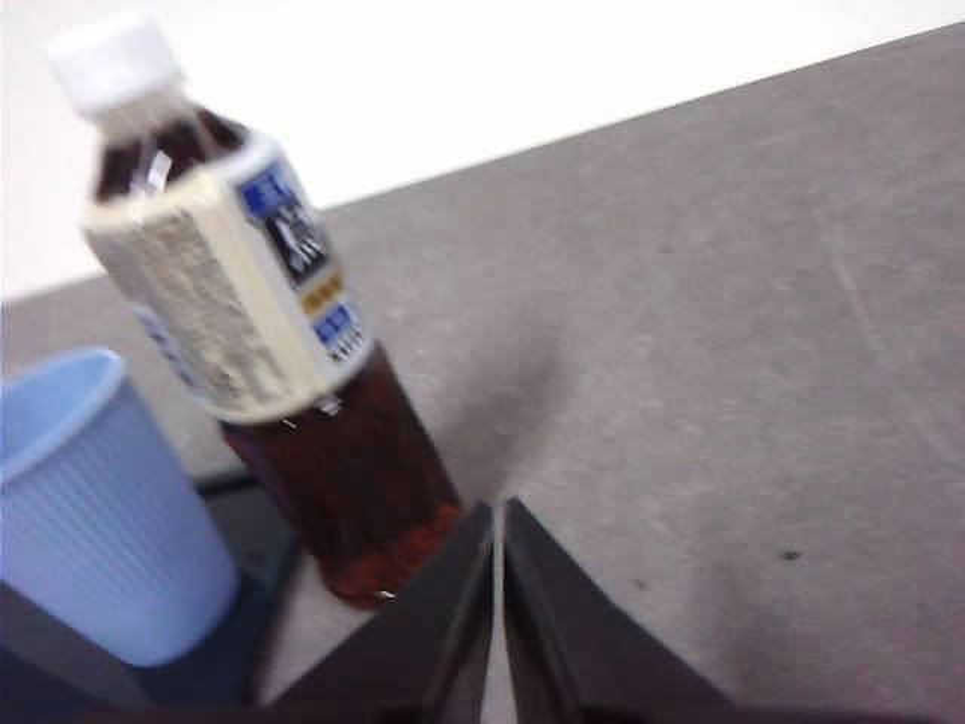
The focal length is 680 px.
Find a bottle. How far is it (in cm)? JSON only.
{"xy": [199, 225], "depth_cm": 17.8}
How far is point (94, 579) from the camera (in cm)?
24.2
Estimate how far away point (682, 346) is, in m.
0.347
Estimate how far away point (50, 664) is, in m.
0.292
